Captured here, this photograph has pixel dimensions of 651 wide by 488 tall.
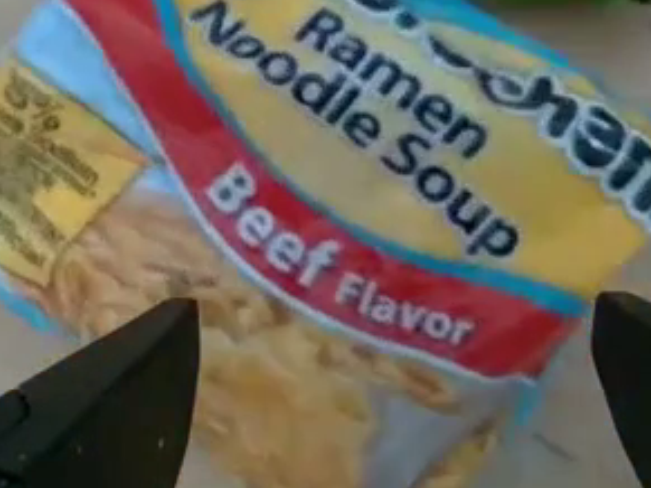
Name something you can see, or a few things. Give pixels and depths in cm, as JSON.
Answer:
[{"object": "yellow-and-red beef ramen packet", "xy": [318, 207], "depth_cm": 12.5}]

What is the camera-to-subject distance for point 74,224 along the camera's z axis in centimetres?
13.1

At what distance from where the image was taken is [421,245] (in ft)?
0.40

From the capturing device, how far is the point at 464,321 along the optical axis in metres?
0.12

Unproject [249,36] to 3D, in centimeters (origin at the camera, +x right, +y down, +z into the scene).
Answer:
(-1.3, -3.6, 12.4)

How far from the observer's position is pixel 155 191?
130 millimetres

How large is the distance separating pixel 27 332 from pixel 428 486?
94 mm

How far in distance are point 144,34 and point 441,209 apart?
6.0 centimetres

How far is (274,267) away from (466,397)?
3.9cm

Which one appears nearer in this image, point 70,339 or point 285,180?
point 285,180

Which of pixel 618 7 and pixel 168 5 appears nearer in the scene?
pixel 168 5

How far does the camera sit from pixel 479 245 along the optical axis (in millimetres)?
121

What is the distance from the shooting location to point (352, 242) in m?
0.12

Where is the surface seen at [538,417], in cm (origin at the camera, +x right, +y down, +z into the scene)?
(4.6, 3.7, 15.8)

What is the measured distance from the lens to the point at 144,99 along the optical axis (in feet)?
0.41

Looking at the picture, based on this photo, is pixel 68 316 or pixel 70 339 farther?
pixel 70 339

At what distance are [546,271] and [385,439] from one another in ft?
0.13

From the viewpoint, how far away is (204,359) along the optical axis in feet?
0.43
